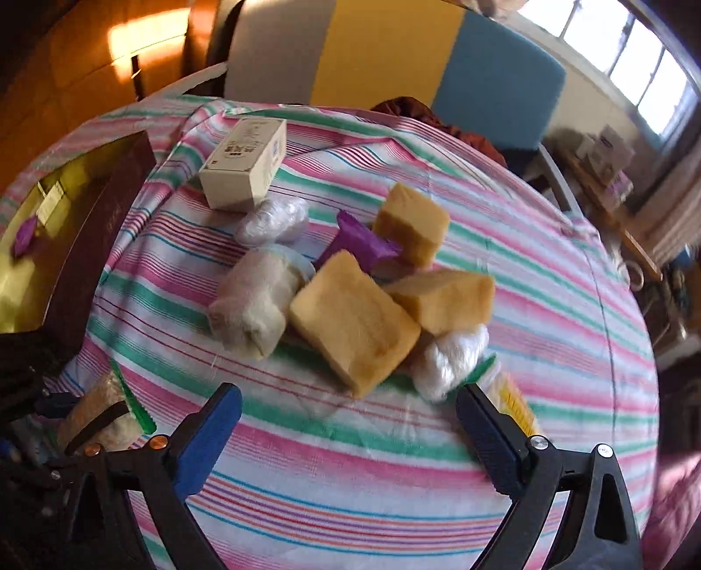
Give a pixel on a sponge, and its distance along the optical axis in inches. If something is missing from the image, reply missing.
column 351, row 324, 5.9 inches

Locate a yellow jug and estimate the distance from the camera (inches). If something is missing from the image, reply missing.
missing

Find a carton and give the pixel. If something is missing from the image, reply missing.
column 245, row 162

